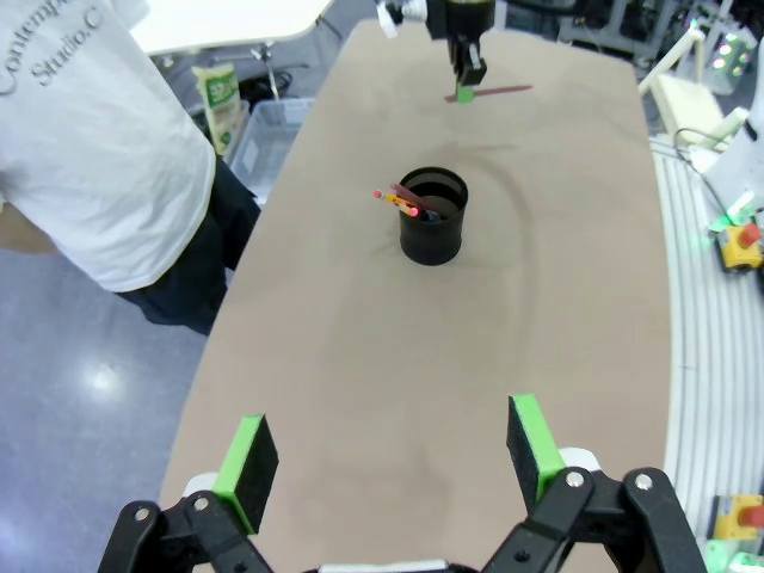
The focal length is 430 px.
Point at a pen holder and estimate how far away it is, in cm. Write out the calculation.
Location: (431, 244)
Endpoints: (431, 265), (435, 167)
Size in pixels = √((435 - 431)² + (265 - 167)²) = 98 px
Real size ≈ 12.3 cm
Distance from the camera = focal length · real size / size in pixels = 430 · 12.3 / 98 = 54.0 cm
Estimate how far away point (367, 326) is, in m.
0.530
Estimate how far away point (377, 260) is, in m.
0.566
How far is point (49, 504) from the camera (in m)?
1.314
